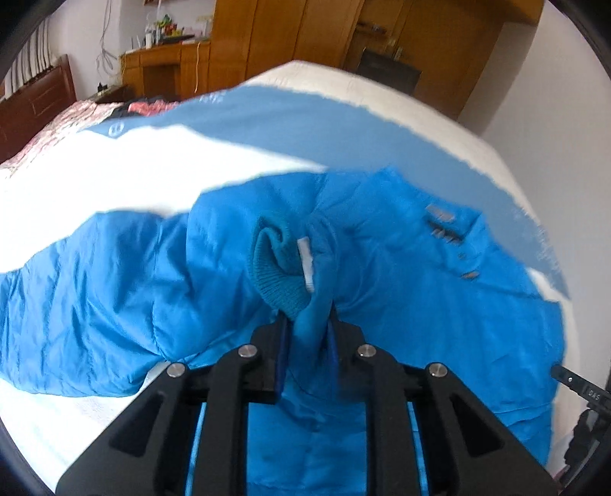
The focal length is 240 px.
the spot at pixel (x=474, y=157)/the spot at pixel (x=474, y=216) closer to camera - the spot at pixel (x=474, y=216)
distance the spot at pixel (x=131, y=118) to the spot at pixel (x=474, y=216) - 56.6 cm
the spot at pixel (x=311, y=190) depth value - 19.9 cm
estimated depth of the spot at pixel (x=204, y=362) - 11.0 cm
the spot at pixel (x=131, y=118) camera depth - 26.7 cm
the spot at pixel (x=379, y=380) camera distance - 6.2 cm
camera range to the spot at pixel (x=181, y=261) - 13.6 cm
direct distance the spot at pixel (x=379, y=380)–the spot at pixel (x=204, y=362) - 9.6 cm
